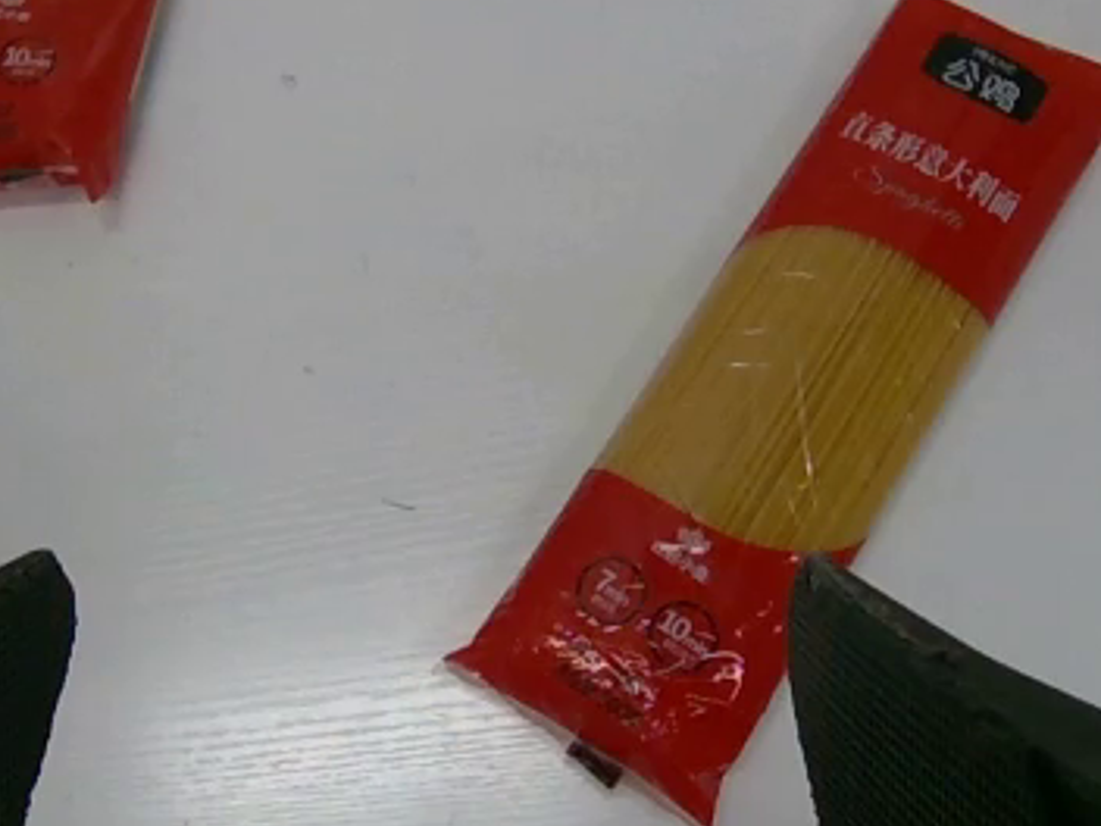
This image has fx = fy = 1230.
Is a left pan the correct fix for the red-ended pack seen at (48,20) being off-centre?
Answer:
yes
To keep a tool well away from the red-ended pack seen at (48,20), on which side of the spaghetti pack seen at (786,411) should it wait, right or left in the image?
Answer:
right
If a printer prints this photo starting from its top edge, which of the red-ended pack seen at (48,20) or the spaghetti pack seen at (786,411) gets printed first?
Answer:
the red-ended pack
